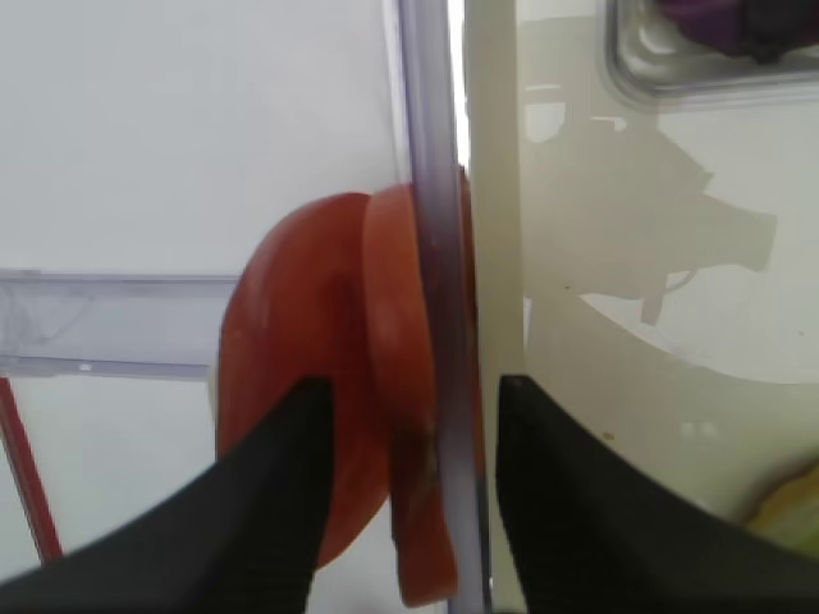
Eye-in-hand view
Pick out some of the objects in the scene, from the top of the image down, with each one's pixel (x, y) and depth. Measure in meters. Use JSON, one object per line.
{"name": "clear plastic container", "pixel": [646, 59], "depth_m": 0.142}
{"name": "red stick", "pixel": [18, 449], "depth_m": 0.241}
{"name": "yellow green object", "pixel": [788, 517], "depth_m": 0.152}

